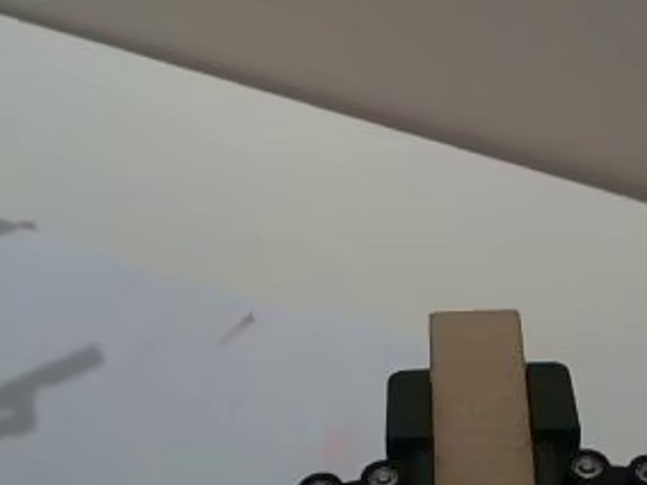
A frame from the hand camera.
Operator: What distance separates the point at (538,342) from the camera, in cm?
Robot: Roughly 32 cm from the viewpoint.
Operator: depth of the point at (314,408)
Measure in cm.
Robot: Maybe 31 cm.
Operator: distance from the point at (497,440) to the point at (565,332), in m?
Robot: Around 0.18 m, point to point.
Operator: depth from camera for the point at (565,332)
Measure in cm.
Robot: The camera is 32 cm from the point at (565,332).
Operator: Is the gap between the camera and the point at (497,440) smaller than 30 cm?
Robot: Yes
